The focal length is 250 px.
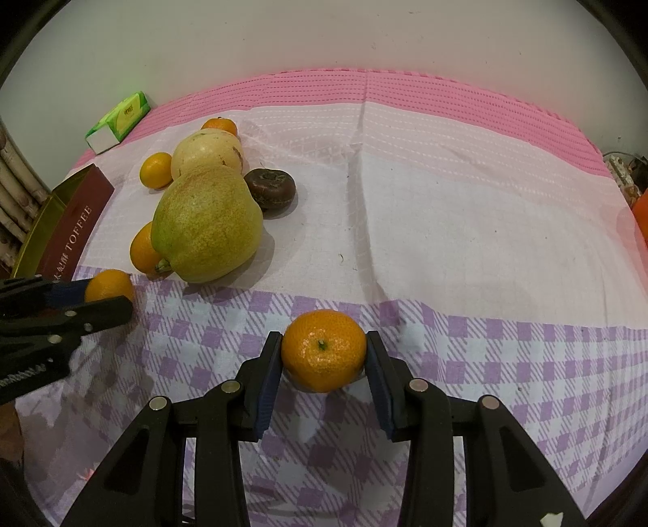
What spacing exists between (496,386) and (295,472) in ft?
0.379

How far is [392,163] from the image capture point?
0.172 meters

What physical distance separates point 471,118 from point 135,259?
370 mm

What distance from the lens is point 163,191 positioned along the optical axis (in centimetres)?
19.9

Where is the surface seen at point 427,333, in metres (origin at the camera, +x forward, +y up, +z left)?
(0.116, -0.029, -0.053)

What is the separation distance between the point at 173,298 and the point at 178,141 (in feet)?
0.750

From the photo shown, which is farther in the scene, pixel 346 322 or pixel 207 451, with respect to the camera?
pixel 346 322

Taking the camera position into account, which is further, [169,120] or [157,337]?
[169,120]

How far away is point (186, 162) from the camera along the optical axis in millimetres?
151

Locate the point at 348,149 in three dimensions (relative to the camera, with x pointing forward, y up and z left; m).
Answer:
(0.188, 0.105, -0.021)

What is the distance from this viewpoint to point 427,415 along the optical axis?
61mm

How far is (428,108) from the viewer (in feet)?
0.762

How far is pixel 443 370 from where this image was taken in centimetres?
11.2

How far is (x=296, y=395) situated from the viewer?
11.4 cm

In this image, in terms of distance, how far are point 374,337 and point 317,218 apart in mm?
90

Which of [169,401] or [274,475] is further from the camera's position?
[274,475]

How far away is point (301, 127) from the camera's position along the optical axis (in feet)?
0.710
